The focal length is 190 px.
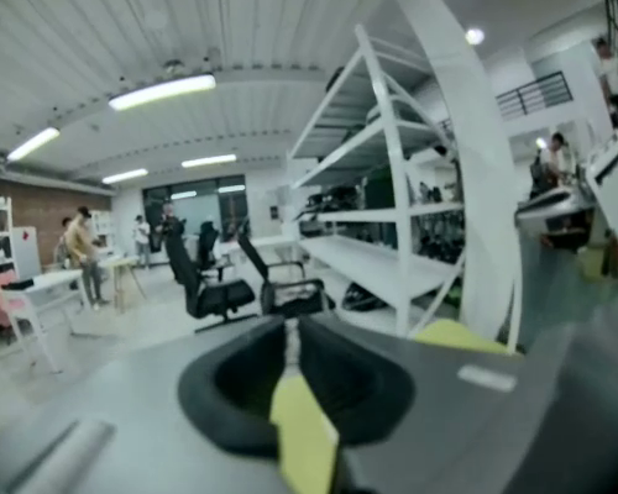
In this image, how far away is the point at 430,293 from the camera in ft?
4.451

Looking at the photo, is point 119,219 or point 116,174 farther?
point 119,219

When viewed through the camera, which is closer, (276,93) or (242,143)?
(276,93)

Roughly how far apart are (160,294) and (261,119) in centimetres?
366.5

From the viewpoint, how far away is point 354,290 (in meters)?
1.623

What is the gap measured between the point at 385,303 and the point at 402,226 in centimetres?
99.7

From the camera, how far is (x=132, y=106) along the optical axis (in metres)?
1.465

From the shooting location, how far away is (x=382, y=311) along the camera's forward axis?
1.484 metres

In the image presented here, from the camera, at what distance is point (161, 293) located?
266.2cm

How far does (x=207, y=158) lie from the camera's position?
3.563 meters

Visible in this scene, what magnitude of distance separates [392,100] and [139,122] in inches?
139.55

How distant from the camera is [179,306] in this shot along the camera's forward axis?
7.206ft

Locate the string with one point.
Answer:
(291, 337)

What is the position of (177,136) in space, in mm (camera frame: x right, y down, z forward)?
(-2553, -2140, 2720)

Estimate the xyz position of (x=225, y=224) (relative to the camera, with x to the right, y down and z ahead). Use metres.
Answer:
(-2.101, -0.556, 4.377)

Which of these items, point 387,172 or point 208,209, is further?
point 208,209

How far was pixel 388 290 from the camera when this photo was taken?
0.969 m

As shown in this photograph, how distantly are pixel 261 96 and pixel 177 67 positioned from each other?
150.7 centimetres
